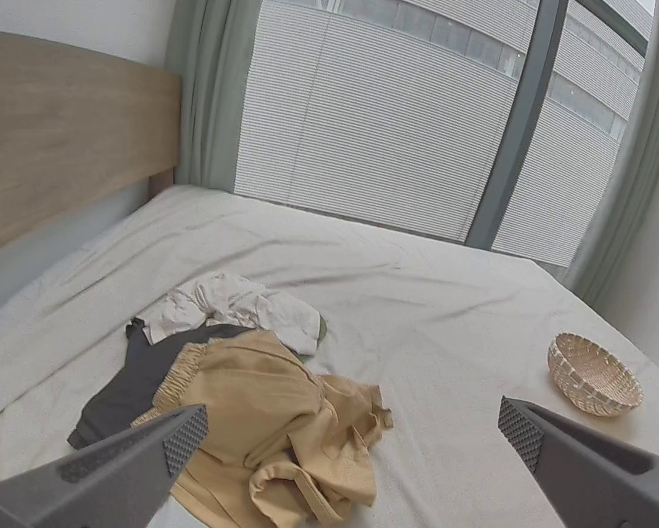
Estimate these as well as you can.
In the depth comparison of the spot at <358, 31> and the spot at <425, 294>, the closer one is the spot at <425, 294>.
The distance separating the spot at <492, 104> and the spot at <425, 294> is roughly 1.18 metres.
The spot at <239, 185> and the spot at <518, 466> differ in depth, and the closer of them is the spot at <518, 466>.
